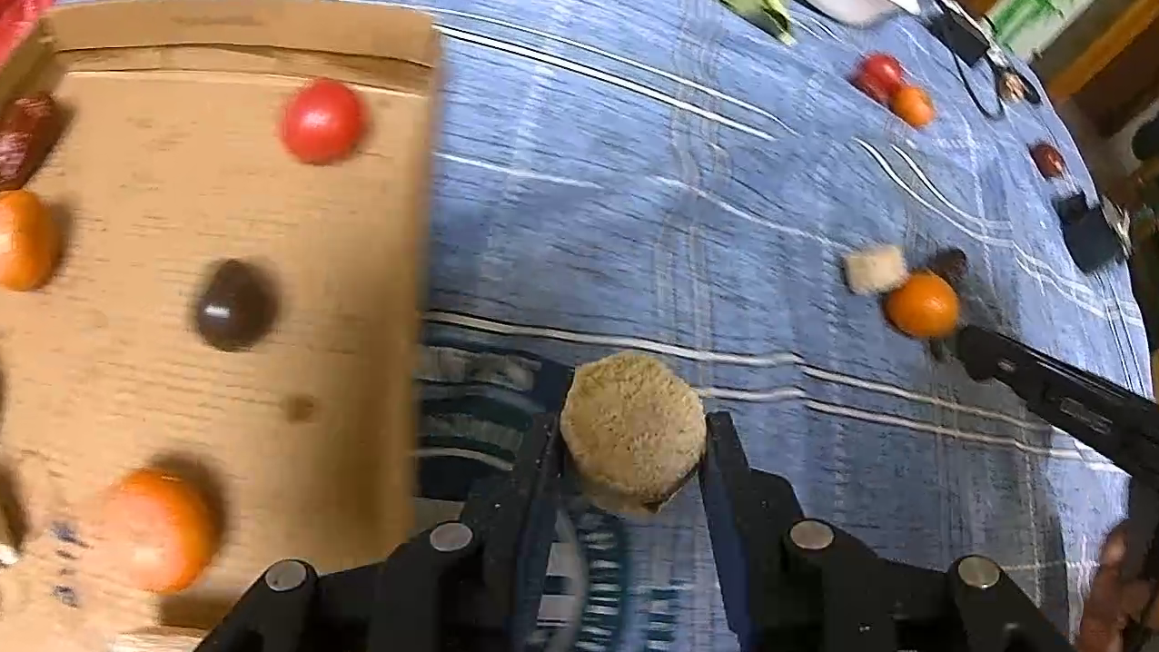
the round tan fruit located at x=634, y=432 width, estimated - 1.1 inches
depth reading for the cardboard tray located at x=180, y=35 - 6.1 inches
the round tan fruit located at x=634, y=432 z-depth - 4.2 inches
